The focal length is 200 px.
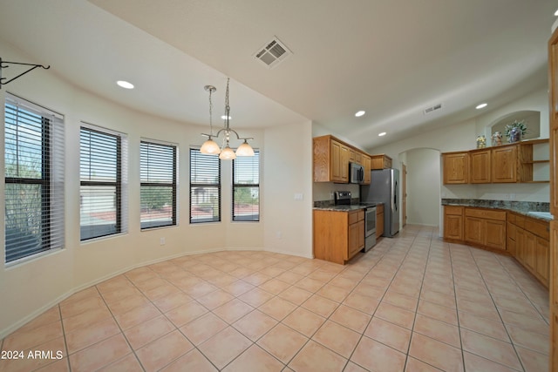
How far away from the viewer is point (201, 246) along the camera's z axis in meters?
4.12

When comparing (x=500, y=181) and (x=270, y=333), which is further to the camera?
(x=500, y=181)

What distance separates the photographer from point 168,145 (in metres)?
3.79

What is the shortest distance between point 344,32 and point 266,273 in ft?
10.4

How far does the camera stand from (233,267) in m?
3.43

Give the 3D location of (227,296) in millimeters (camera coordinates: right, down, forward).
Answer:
(-630, 1367, 2502)

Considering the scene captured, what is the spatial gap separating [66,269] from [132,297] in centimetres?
87

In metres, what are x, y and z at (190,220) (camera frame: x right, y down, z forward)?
(-1.76, 0.69, 4.04)

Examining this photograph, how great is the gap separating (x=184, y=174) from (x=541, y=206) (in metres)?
7.05

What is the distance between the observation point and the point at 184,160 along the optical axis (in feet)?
13.0

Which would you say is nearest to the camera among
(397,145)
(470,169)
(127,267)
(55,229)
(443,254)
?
(55,229)

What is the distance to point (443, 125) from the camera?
207 inches

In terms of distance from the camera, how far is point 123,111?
3.16 metres

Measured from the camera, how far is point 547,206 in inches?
155

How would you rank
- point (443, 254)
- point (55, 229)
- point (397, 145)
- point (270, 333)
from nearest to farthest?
point (270, 333), point (55, 229), point (443, 254), point (397, 145)

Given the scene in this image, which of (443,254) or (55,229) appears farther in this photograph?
(443,254)

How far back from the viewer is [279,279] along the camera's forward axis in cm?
297

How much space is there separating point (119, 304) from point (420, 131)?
7.16m

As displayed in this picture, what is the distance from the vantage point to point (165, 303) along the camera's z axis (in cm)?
236

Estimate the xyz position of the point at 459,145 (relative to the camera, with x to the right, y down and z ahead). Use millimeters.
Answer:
(4699, -1042, 5266)

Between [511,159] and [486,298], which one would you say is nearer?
[486,298]

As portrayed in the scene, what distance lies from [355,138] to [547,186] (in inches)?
148

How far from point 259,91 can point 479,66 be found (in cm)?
303
